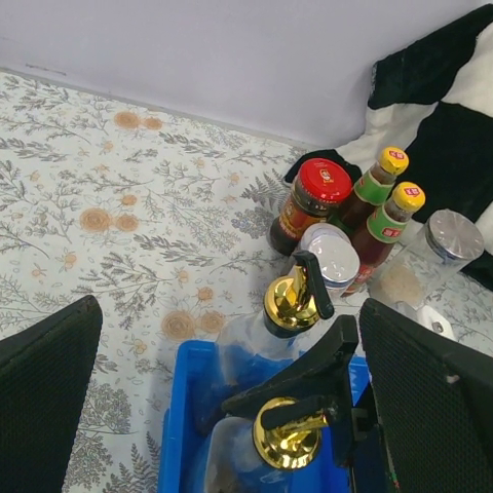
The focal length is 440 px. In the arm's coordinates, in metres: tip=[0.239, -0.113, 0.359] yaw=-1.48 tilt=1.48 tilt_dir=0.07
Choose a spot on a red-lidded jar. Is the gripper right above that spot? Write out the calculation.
Red-lidded jar: pixel (321, 184)
Where the gripper would land: (160, 454)
Offset right in the picture: about 0.153 m
Offset up in the picture: about 0.288 m
Picture right, in the arm's axes = (cos(yaw), sin(yaw)) = (cos(-1.48), sin(-1.48)) = (0.091, -0.996)
Picture up, in the arm's axes = (-sin(yaw), cos(yaw)) = (0.996, 0.091)
Move = offset right * picture right + offset up * picture up = 0.153 * (0.091, -0.996) + 0.288 * (0.996, 0.091) = (0.301, -0.126) m
New position = tip + move = (0.239, -0.113) + (0.301, -0.126) = (0.540, -0.239) m
Distance to move = sqrt(0.301^2 + (-0.126)^2) = 0.326 m
Lined up (within 0.02 m)? 0.326 >= 0.02, so no
